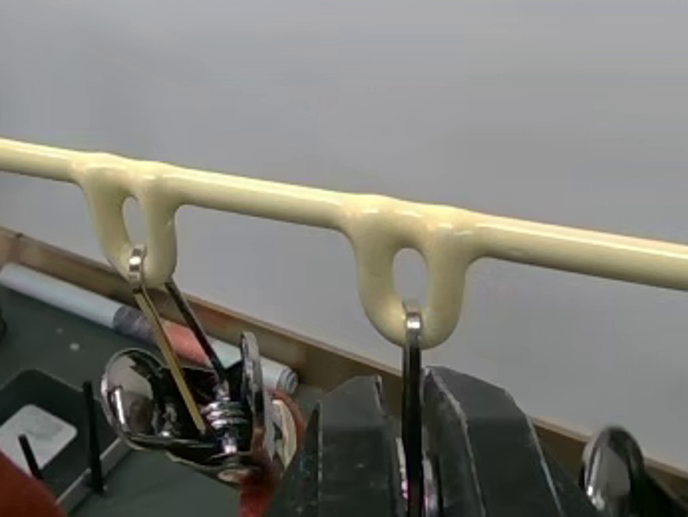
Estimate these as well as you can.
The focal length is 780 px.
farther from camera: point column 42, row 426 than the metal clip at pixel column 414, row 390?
yes
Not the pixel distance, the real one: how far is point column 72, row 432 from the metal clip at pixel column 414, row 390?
Approximately 1061 millimeters.
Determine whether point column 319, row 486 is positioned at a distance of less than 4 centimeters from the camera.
no
